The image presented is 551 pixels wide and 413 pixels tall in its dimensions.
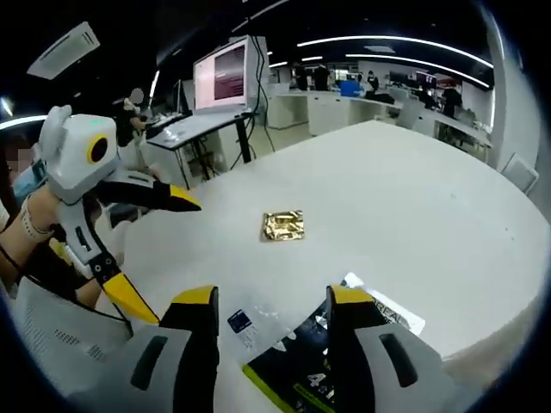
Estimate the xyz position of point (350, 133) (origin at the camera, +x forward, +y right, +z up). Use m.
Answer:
(0.630, 0.308, 0.290)

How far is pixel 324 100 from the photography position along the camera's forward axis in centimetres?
222.9

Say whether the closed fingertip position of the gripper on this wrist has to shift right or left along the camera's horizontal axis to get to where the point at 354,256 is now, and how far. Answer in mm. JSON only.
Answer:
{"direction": "right", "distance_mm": 95}

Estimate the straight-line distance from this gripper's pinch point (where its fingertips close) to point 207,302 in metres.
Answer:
0.06

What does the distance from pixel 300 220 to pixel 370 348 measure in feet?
0.80

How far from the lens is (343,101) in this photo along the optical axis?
200.2cm

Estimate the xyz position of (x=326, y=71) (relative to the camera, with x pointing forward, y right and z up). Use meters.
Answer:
(3.197, 1.241, 3.111)

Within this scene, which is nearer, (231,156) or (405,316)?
(405,316)

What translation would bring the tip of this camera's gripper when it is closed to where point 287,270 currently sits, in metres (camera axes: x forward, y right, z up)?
(0.087, 0.008, -0.022)

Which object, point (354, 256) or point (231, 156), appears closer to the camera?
point (354, 256)

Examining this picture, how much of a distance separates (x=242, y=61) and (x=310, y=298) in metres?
0.58

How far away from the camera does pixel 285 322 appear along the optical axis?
0.533 ft

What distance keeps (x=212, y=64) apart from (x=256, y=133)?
299.8 centimetres

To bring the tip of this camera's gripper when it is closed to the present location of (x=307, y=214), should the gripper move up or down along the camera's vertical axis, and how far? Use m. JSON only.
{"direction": "up", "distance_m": 0.044}

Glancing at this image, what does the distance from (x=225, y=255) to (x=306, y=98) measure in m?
3.78

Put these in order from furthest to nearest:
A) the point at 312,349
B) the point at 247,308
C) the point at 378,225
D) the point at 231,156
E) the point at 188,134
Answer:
the point at 231,156
the point at 188,134
the point at 378,225
the point at 247,308
the point at 312,349

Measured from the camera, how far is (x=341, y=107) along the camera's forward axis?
2.07m

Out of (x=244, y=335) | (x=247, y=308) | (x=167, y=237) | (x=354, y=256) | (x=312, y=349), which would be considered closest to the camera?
(x=312, y=349)

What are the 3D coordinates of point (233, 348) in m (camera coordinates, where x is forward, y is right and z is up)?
(0.143, -0.040, -0.144)

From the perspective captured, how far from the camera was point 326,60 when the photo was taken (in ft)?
12.44

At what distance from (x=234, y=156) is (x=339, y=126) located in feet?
4.95

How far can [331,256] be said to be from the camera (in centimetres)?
22.1

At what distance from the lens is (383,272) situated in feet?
0.61

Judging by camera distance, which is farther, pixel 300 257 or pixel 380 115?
pixel 380 115

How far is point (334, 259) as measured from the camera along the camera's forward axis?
8.55 inches

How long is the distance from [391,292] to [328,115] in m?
2.67

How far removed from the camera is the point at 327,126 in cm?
243.0
